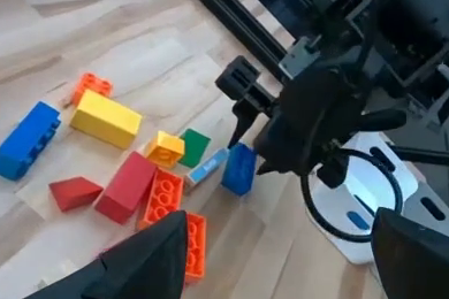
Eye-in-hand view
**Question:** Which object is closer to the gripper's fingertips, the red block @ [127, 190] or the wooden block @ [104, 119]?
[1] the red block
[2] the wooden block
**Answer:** [1]

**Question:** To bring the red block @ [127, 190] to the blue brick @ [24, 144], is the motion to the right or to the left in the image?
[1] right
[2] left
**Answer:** [2]

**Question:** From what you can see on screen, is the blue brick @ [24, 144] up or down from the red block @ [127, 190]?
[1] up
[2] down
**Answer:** [1]

